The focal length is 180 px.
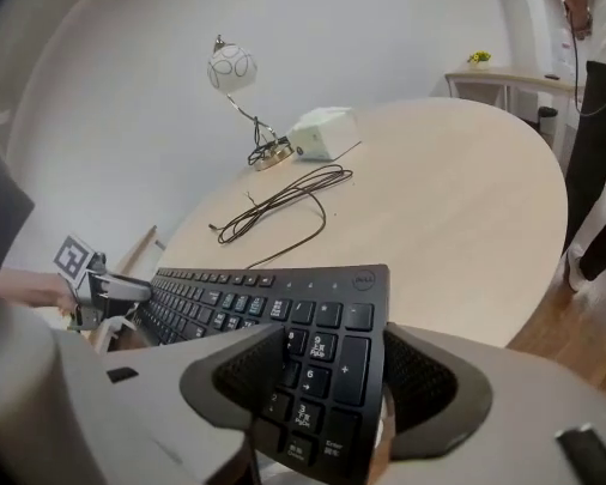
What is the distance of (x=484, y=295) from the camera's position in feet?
0.254

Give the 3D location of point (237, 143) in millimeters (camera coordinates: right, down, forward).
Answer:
(-470, -678, 1138)

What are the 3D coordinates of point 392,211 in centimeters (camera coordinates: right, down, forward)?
(9.0, -3.2, 16.7)

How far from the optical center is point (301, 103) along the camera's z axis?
39.95 inches

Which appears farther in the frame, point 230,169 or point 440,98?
point 230,169

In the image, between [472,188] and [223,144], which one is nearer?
[472,188]

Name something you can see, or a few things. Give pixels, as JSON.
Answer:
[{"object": "keyboard", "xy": [247, 301]}]

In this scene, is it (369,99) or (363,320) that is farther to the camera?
(369,99)

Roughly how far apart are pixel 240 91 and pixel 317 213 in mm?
1217

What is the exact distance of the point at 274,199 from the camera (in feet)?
0.971

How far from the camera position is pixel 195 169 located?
1.203 m

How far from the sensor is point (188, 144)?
3.537 ft

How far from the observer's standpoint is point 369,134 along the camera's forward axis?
0.356 m

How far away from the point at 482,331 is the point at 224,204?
1.783 feet

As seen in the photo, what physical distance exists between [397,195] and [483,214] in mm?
91

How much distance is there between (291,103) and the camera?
39.71 inches

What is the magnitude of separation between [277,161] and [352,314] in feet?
1.726

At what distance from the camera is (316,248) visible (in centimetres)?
18.5
